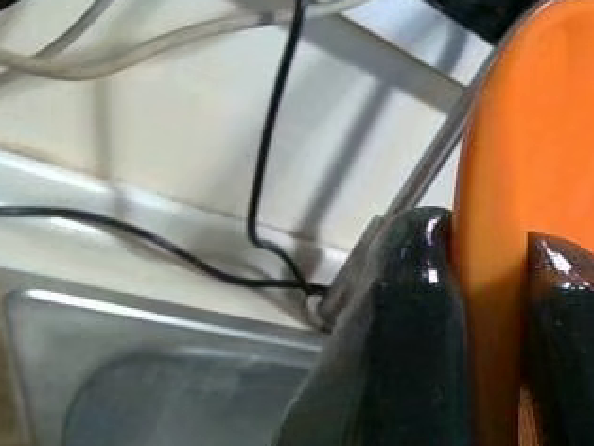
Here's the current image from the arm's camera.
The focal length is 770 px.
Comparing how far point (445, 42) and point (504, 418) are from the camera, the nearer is point (504, 418).
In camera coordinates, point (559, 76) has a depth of 132 mm.
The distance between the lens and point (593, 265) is 82 mm.
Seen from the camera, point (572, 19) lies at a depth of 132 mm.
